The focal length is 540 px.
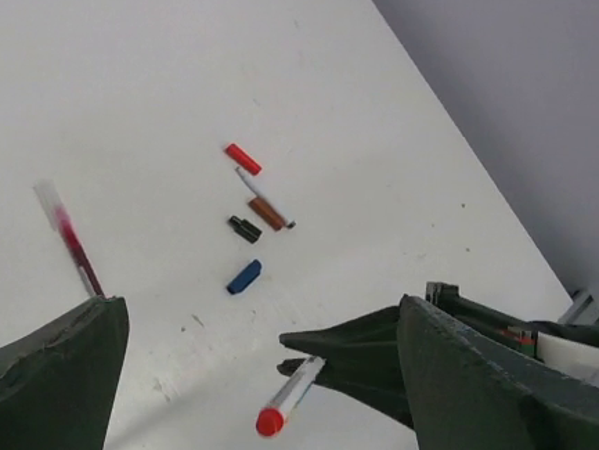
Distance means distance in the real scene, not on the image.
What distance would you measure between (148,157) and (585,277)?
0.619 meters

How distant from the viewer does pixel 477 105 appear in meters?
0.792

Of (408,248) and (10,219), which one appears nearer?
(10,219)

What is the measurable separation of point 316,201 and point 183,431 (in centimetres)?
28.1

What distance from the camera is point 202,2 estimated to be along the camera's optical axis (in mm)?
637

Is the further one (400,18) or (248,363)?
(400,18)

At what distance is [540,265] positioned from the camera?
0.751 metres

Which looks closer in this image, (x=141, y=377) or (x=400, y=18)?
(x=141, y=377)

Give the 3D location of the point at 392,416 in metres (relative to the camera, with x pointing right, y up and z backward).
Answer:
(0.047, -0.097, -0.276)

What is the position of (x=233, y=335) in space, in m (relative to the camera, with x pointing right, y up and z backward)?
(-0.061, -0.101, -0.489)

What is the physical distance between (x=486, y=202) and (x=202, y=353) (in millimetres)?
459

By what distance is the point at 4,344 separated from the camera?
0.392m

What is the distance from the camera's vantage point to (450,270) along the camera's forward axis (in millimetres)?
662

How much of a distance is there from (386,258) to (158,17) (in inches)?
14.54

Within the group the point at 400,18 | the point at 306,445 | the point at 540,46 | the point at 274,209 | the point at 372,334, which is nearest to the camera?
the point at 372,334

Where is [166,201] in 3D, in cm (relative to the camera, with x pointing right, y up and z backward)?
(-12.7, 2.2, -51.0)

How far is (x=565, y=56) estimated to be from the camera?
2.272 ft

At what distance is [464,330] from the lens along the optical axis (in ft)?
0.383

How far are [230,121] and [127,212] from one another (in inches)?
6.46

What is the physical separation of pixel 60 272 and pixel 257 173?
0.229 m

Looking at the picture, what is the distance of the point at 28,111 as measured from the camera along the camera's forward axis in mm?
476

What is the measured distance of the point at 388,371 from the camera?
0.909ft

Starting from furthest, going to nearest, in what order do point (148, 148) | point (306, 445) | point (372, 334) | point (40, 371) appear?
1. point (148, 148)
2. point (306, 445)
3. point (372, 334)
4. point (40, 371)
